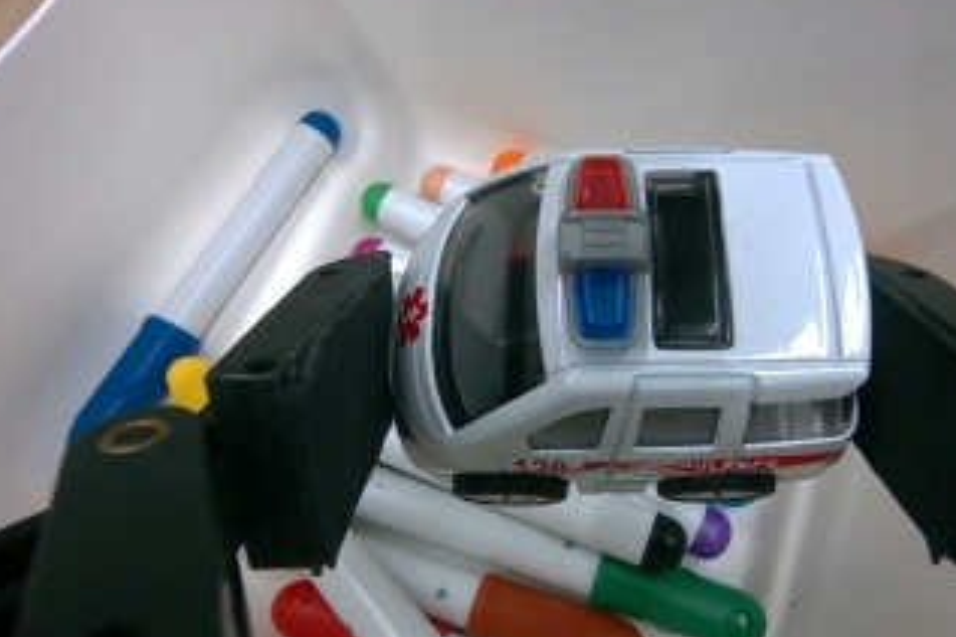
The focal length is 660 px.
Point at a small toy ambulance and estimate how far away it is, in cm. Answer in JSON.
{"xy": [631, 303], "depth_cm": 8.2}
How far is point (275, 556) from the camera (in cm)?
7.8
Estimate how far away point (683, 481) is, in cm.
9.3
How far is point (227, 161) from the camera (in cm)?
21.3
